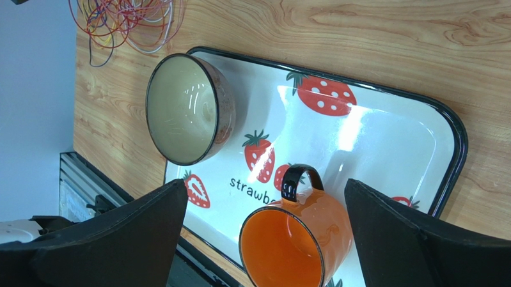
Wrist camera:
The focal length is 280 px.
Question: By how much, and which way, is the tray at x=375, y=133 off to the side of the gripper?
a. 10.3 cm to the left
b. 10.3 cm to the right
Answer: b.

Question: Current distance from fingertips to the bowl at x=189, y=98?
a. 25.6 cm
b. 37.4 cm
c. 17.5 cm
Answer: a.

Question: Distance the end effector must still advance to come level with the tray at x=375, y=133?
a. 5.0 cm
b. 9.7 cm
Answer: b.

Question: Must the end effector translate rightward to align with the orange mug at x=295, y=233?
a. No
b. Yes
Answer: b.

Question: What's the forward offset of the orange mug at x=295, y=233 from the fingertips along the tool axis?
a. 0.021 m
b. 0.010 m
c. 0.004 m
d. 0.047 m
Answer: d.

